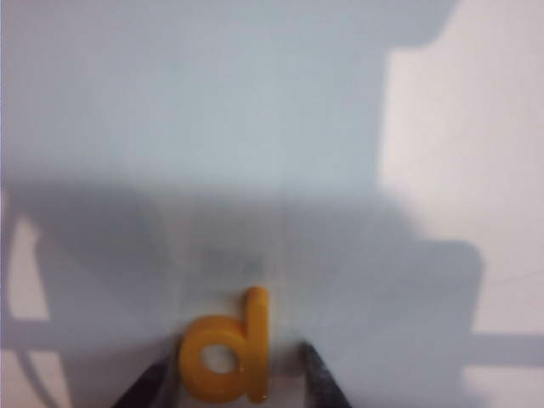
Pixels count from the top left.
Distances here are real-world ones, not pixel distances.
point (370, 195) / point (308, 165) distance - 1.5cm
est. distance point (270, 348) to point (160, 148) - 5.7cm
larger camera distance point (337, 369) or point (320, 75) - point (337, 369)
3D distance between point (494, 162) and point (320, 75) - 4.1cm
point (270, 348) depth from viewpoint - 10.0cm
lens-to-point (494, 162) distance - 8.2cm
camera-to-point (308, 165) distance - 8.3cm
